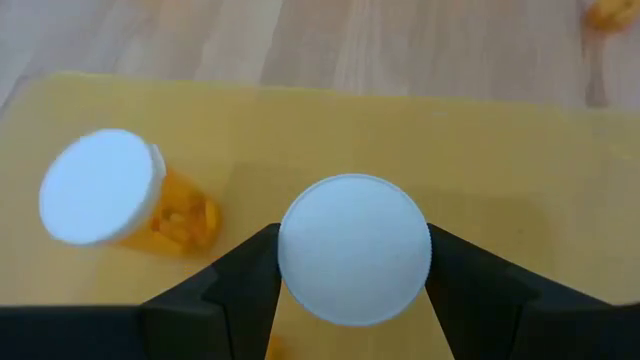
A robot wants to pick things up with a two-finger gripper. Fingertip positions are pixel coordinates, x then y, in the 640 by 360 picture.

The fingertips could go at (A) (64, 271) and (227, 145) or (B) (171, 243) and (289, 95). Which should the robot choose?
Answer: A

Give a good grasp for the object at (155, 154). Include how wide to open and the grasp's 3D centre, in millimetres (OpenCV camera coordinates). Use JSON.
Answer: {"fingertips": [[104, 278], [185, 142]], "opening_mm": 67, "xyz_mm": [-78, 10, 143]}

